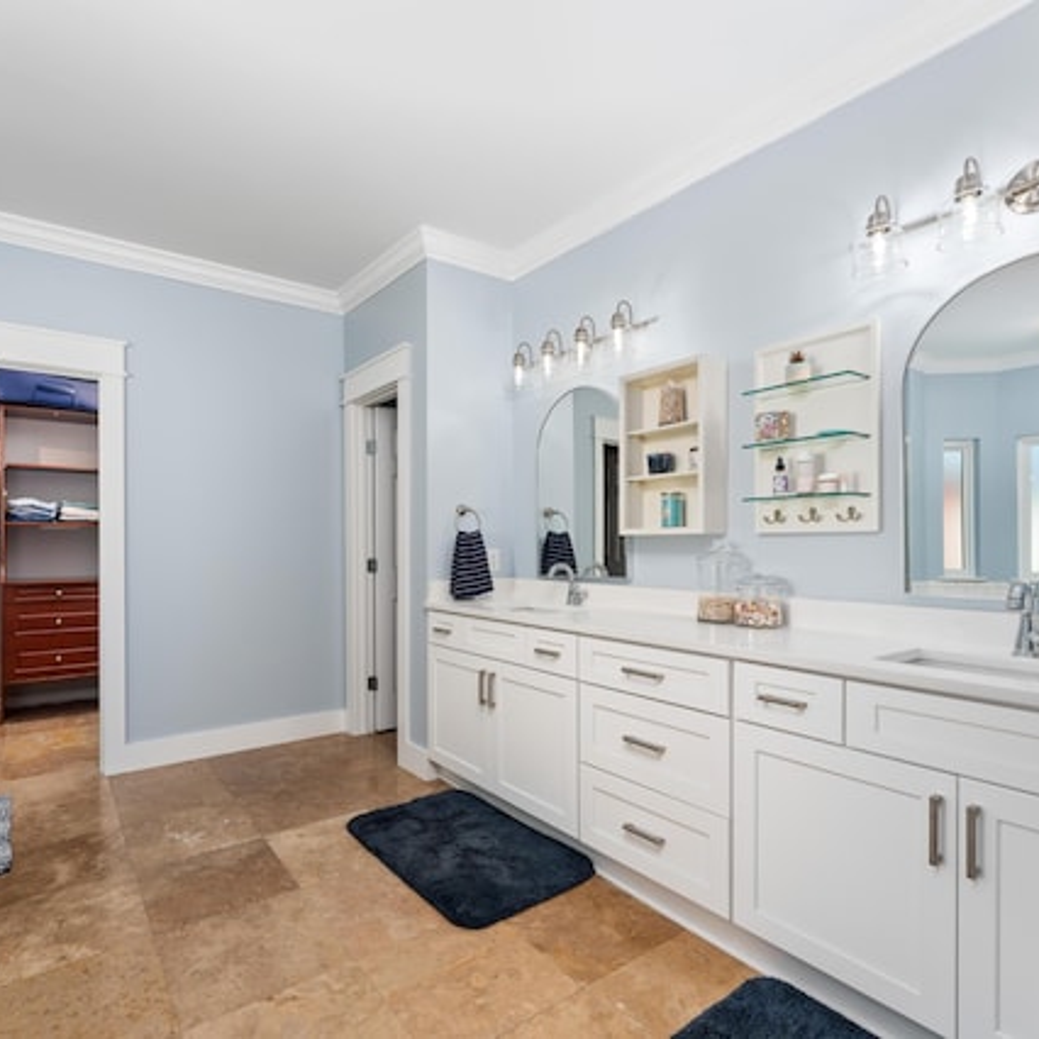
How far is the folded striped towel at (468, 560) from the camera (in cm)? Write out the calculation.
Endpoints: (464, 530), (471, 599)
Real span ≈ 34.6 cm
Apparent span = sqrt((471 - 464)^2 + (599 - 530)^2) = 69 px
Focal length ≈ 660 px
Depth = focal length * real span / apparent span = 660 * 34.6 / 69 = 331.0 cm
